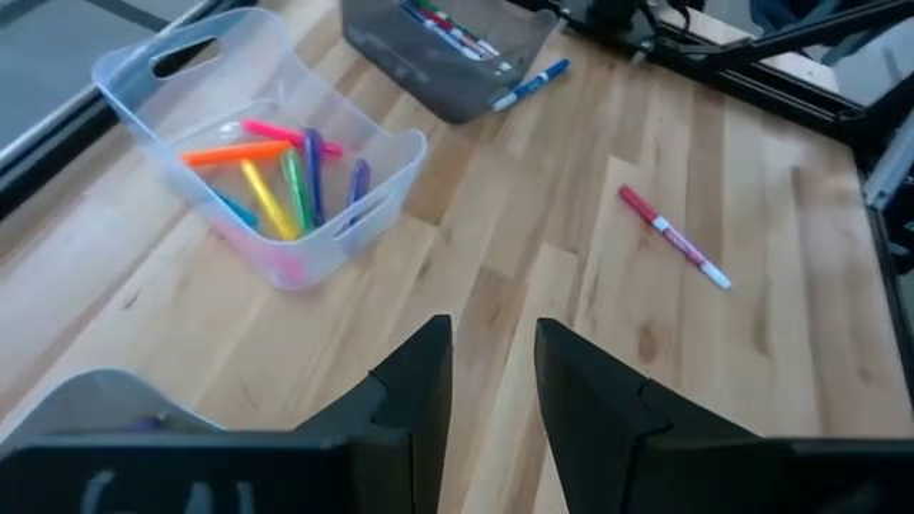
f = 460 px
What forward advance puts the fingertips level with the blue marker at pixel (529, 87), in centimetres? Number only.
43.8
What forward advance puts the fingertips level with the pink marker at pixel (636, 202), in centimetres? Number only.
35.3
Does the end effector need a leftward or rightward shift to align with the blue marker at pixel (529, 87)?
right
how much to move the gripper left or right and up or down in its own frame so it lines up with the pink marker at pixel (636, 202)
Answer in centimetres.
16.2 right, then 4.5 down
